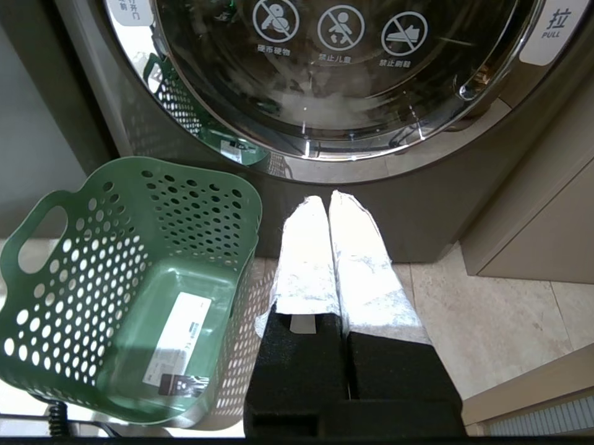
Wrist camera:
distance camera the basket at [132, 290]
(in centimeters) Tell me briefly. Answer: The camera is 77.5 cm from the basket at [132, 290].
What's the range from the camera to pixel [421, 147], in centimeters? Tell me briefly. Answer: 56.9 cm.
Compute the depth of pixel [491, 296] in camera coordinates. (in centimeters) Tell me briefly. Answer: That's 87.2 cm.
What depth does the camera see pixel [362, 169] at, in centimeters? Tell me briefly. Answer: The depth is 60.5 cm.
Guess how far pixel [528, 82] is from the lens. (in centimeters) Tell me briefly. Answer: Around 48.5 cm.
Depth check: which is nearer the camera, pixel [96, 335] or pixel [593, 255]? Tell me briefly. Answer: It's pixel [96, 335].
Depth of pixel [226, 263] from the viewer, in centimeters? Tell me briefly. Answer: It's roughly 82.0 cm from the lens.
